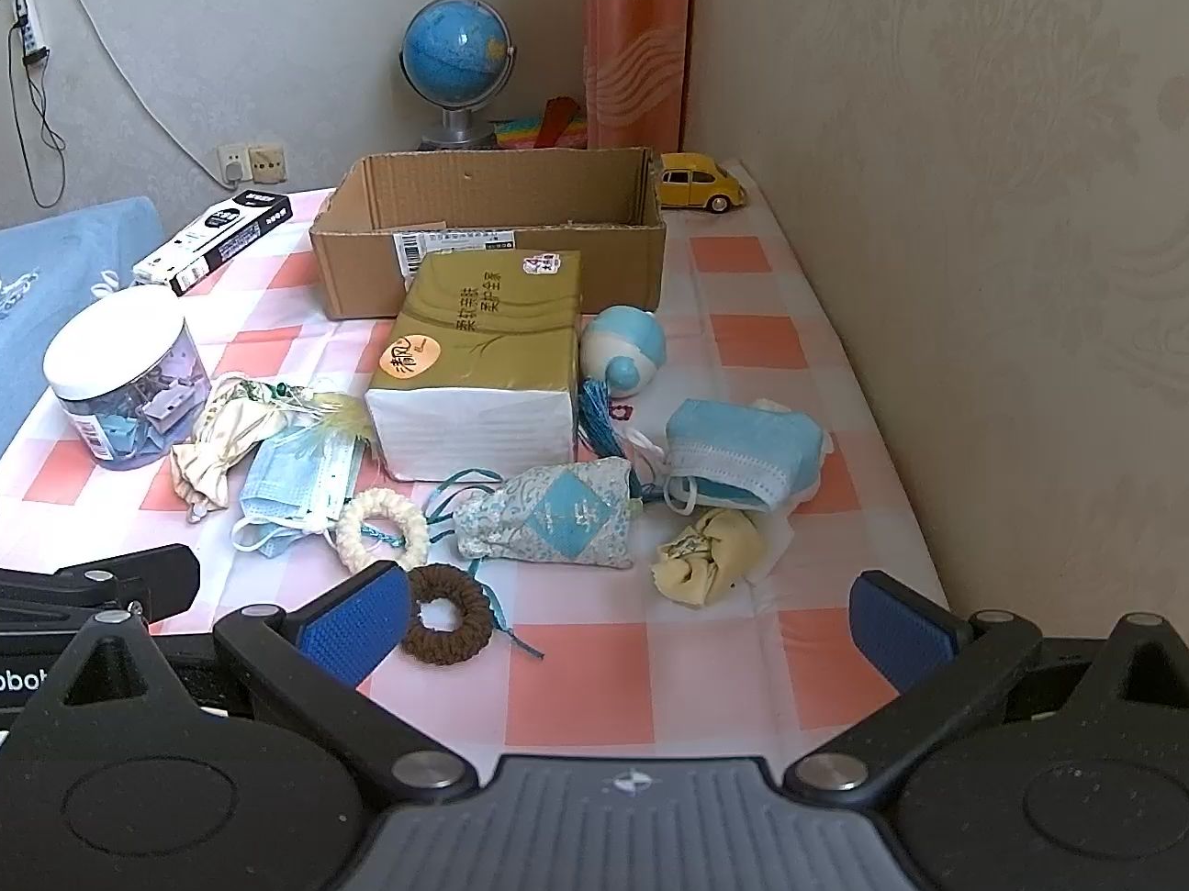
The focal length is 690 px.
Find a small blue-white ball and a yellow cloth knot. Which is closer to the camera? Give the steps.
Small blue-white ball: pixel (624, 350), depth ≈ 35.7 cm
Yellow cloth knot: pixel (712, 556), depth ≈ 27.5 cm
Compare the depths: 27.5 < 35.7
Answer: yellow cloth knot
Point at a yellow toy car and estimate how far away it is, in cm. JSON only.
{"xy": [702, 182], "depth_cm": 55.8}
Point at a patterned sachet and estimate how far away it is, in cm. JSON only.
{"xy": [560, 515], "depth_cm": 28.8}
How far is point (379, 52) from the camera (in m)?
1.205
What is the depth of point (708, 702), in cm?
24.7
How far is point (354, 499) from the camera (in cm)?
29.2
